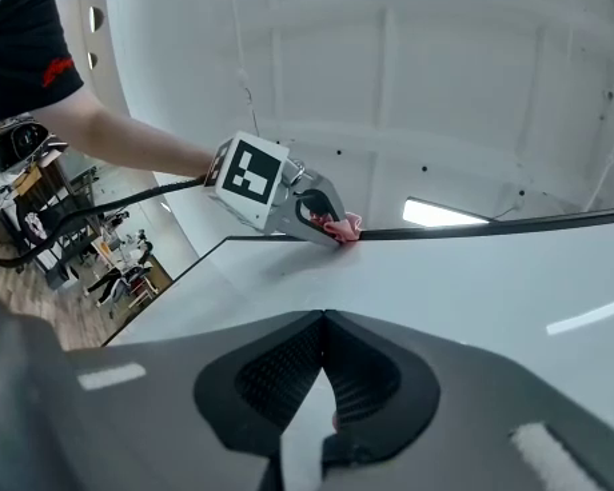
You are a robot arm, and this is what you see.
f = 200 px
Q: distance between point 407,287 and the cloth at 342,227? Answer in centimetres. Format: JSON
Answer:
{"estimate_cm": 13}
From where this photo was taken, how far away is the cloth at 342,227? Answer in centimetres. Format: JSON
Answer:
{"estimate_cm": 28}
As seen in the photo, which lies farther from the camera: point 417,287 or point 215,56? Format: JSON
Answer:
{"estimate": "point 215,56"}
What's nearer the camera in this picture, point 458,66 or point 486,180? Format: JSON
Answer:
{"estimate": "point 458,66"}
